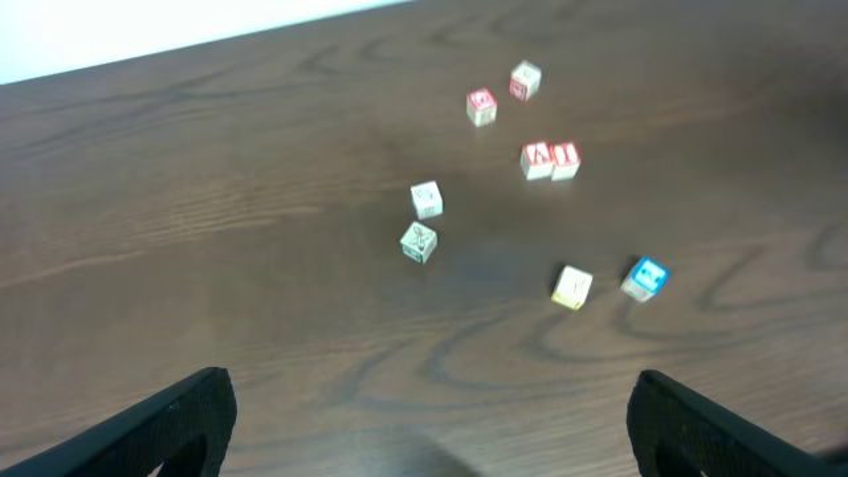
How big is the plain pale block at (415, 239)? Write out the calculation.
True span ≈ 3.6 cm
Edge pixels: (404, 233), (433, 250)
Apparent span = √((433 - 404)² + (250 - 233)²) = 34 px
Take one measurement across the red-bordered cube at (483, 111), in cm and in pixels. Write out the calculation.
True span ≈ 4.4 cm
Edge pixels: (476, 90), (487, 123)
Apparent span = √((487 - 476)² + (123 - 90)²) = 35 px
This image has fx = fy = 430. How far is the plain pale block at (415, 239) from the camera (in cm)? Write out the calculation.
Distance = focal length · true span / apparent span = 430 · 3.6 / 34 = 45.5 cm
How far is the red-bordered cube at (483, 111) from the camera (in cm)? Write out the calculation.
Distance = focal length · true span / apparent span = 430 · 4.4 / 35 = 54.1 cm
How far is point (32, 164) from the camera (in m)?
0.582
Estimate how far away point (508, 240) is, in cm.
50.1
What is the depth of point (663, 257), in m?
0.483
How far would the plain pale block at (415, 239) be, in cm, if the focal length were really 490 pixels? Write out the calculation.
Distance = focal length · true span / apparent span = 490 · 3.6 / 34 = 51.9 cm
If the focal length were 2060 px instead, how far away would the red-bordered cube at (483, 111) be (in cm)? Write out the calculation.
Distance = focal length · true span / apparent span = 2060 · 4.4 / 35 = 259.0 cm
